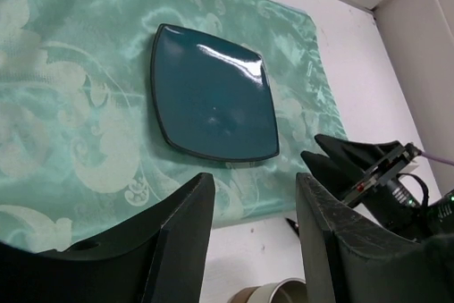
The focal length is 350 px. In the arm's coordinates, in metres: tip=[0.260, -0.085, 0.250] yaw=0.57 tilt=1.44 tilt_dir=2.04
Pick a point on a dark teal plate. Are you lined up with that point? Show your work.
Dark teal plate: at (213, 100)
Going straight down, the gripper lands at: (100, 261)
Error right in the image ≈ 0.090 m
Error up in the image ≈ 0.209 m
Image right, in the arm's axes = (cos(yaw), sin(yaw)) = (cos(0.57), sin(0.57)) = (0.842, 0.540)
Image up, in the arm's axes = (-sin(yaw), cos(yaw)) = (-0.540, 0.842)
Move = error right × image right + error up × image up = 0.090 × (0.842, 0.540) + 0.209 × (-0.540, 0.842) = (-0.037, 0.225) m
Target = tip + move = (0.260, -0.085) + (-0.037, 0.225) = (0.223, 0.140) m
Distance to move = √((-0.037)² + 0.225²) = 0.228 m
Lined up (within 0.02 m)? 0.228 ≥ 0.02, so no
